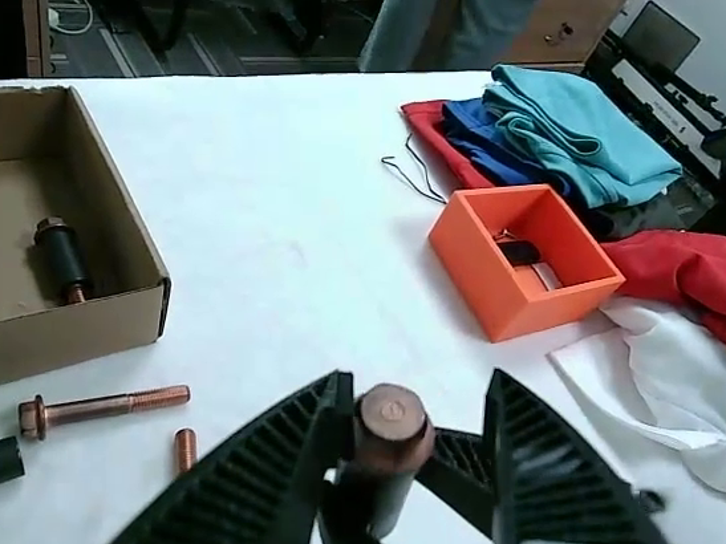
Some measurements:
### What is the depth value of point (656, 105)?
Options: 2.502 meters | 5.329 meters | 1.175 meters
2.502 meters

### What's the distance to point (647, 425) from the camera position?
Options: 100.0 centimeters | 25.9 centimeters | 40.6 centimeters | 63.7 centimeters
40.6 centimeters

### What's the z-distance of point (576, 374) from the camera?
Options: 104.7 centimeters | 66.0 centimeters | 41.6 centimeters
41.6 centimeters

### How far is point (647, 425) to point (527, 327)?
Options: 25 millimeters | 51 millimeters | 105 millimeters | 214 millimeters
105 millimeters

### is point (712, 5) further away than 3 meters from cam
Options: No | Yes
No

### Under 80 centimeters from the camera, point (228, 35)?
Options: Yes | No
No

